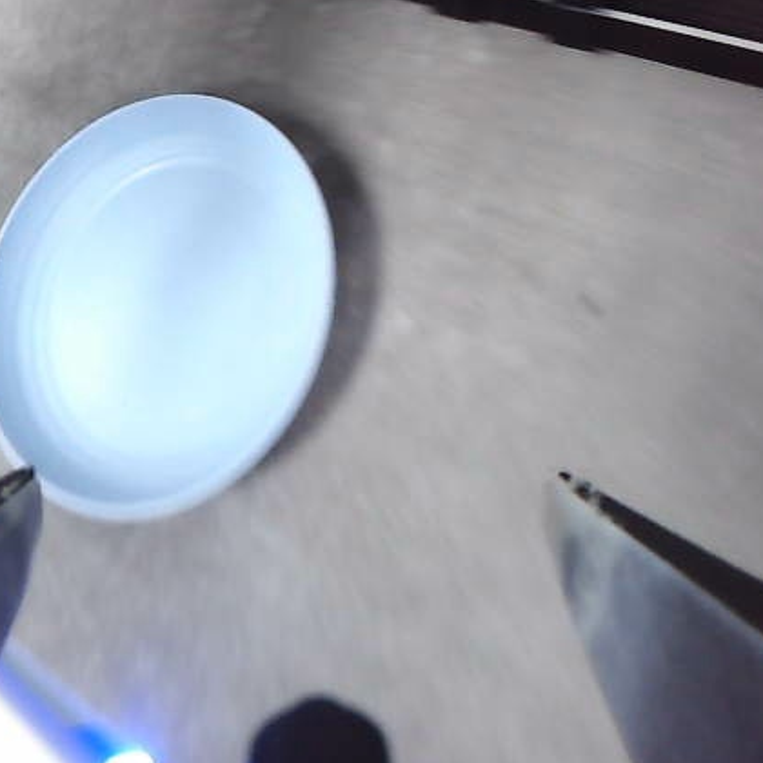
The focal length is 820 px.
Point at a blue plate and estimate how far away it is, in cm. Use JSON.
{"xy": [158, 298], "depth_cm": 40.0}
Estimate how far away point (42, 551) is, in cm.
40.3
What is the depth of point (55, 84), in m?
0.468
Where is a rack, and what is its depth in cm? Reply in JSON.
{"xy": [731, 35], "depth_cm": 29.5}
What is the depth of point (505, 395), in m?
0.322
